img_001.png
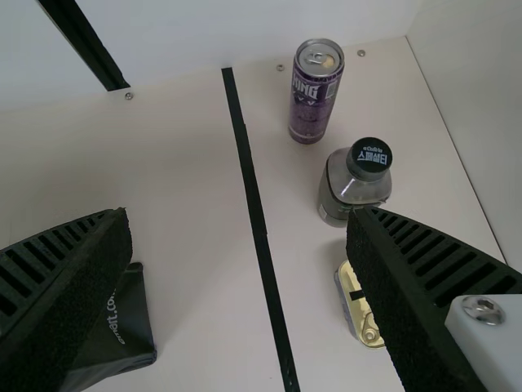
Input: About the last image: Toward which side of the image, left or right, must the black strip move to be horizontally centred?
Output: right
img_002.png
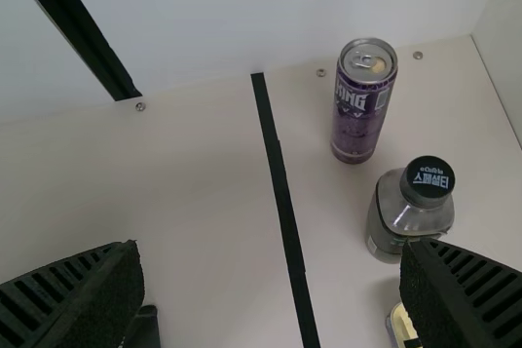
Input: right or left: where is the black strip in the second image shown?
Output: left
